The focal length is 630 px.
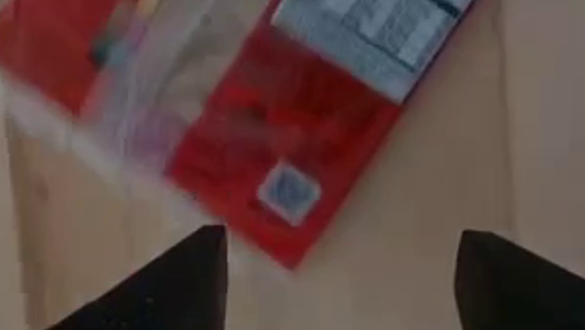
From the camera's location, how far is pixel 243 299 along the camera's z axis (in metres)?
0.180

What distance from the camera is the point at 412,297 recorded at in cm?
17.4

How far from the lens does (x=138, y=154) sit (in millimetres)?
173

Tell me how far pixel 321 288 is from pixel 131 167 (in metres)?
0.063

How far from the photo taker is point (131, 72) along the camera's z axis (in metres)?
0.168

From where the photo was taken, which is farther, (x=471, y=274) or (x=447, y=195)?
(x=447, y=195)

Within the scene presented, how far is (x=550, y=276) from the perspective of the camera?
8.5cm

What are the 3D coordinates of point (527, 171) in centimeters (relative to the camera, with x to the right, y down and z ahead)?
(6.2, 0.2, 16.7)

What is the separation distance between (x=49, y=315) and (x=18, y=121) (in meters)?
0.059

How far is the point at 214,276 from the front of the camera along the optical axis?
0.304ft

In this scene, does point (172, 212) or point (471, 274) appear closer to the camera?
point (471, 274)

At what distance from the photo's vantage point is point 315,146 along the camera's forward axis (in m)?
0.165

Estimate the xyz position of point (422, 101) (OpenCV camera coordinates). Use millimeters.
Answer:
(35, -17, 169)

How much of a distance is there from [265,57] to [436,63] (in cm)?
4.6

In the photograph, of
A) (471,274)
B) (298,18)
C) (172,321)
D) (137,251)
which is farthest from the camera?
(137,251)

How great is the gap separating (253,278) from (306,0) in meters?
0.078

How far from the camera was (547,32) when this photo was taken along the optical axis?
0.163m

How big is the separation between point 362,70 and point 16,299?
0.405ft

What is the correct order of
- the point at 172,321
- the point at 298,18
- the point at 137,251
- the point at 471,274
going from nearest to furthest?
the point at 172,321, the point at 471,274, the point at 298,18, the point at 137,251

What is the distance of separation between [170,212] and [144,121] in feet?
0.091

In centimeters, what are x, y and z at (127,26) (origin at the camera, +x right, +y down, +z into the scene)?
(-4.4, -3.7, 16.6)

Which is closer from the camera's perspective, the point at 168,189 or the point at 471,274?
the point at 471,274

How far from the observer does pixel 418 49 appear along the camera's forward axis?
0.159 m
